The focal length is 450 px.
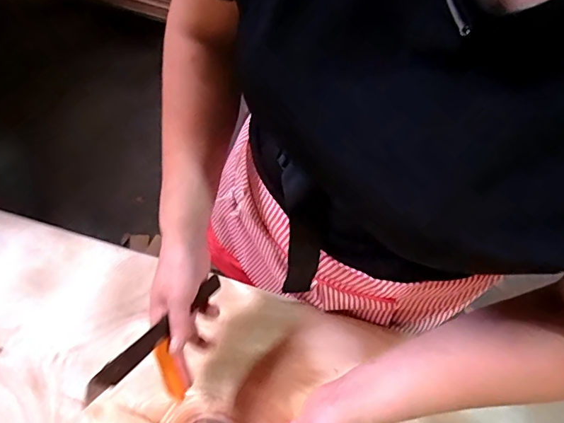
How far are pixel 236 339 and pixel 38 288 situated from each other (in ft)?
0.817

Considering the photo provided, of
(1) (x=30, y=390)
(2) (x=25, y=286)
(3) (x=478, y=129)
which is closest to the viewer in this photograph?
(3) (x=478, y=129)

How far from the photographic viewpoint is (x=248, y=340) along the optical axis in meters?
0.530

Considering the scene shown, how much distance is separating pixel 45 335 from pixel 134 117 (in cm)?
171.9

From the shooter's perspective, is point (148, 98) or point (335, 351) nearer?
point (335, 351)

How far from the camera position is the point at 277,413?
19.21 inches

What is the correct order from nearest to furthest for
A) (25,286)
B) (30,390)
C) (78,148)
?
(30,390)
(25,286)
(78,148)

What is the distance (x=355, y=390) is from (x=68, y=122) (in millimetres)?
1808

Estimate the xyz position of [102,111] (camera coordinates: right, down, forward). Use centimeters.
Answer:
(-78.7, -43.7, 193.8)

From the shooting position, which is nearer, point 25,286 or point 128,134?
point 25,286

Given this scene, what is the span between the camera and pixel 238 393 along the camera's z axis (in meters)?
0.493

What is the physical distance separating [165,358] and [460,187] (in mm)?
316

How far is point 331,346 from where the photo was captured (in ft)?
1.766

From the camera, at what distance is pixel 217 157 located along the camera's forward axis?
45.0 cm

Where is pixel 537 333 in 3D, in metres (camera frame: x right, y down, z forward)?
(0.192, 0.092, 0.347)

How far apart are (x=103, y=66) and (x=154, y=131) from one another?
1.323 feet

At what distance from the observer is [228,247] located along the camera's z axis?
0.763 m

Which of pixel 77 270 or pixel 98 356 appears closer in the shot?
pixel 98 356

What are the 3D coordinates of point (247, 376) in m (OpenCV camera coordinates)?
(-0.040, 0.186, 0.508)

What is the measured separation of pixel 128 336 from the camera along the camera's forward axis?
51.4 centimetres

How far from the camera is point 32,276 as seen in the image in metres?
0.546

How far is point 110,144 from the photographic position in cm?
201.9

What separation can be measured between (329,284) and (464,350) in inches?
6.28
